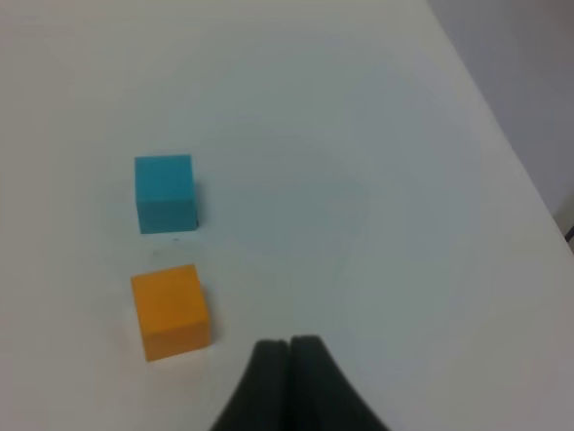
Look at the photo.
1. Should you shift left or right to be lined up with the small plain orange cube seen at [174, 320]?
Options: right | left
left
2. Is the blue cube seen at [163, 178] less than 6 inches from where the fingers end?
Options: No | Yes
No
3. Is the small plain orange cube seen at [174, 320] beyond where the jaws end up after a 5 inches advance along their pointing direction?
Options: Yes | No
Yes
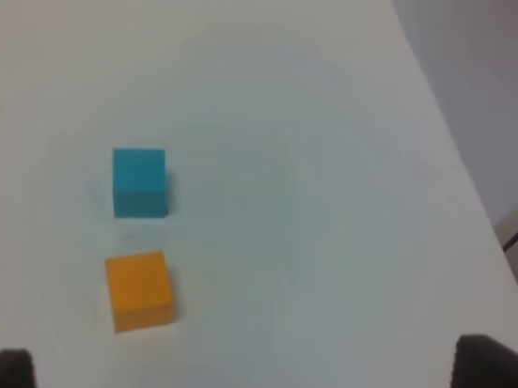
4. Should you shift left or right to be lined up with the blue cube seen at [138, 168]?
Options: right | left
left
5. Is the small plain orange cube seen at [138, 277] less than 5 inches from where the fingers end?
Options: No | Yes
No
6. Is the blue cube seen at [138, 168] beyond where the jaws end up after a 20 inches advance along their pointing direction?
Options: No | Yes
No
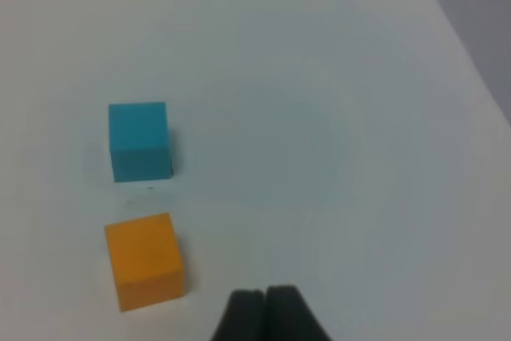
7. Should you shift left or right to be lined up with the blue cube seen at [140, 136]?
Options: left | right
left
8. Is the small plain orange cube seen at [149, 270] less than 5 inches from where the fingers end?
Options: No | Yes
No
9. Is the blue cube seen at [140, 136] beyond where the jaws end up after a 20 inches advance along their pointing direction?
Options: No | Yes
No
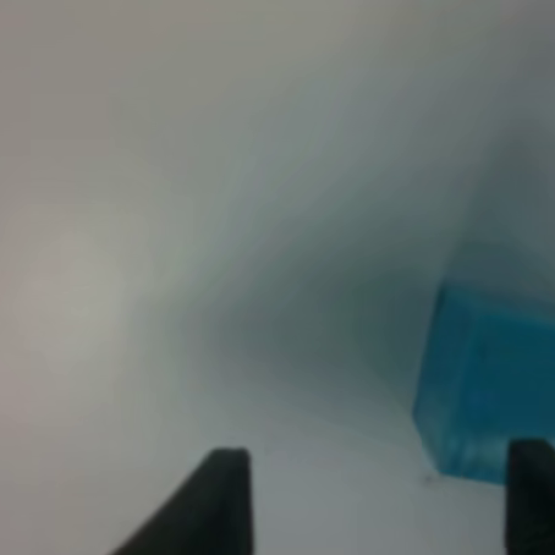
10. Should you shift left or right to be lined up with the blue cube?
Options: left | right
right
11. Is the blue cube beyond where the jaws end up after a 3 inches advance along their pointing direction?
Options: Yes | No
No
